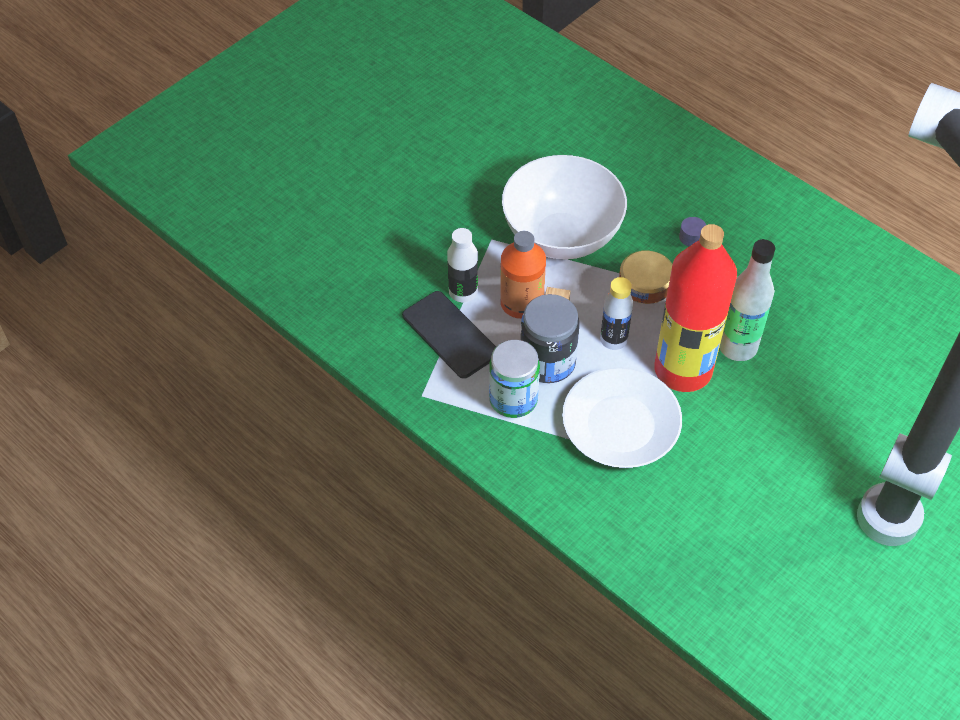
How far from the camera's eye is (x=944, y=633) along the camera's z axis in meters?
1.749

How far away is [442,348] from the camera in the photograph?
2.006 m

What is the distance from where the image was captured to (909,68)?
3316mm

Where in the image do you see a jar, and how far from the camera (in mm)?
(514,378), 1858 mm

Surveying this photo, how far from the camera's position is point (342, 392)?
2.767 m

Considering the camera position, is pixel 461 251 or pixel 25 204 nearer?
pixel 461 251

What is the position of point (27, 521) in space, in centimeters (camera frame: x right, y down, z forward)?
(-88.6, 31.6, 259.7)

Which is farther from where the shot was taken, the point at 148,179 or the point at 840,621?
the point at 148,179

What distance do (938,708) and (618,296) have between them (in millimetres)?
697

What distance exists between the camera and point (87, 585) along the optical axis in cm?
251.8

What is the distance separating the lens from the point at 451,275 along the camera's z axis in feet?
6.638

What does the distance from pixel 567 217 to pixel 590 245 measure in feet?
0.470

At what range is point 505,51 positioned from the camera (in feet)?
7.848

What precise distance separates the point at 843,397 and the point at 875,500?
196 millimetres

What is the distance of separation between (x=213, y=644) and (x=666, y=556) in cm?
101.3

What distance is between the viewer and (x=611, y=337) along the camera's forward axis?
198.9cm

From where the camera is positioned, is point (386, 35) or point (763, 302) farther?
point (386, 35)

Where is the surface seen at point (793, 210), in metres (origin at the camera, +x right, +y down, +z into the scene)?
(0.513, -0.245, 2.172)

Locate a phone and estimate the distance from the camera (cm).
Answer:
[450,334], 202.1 cm
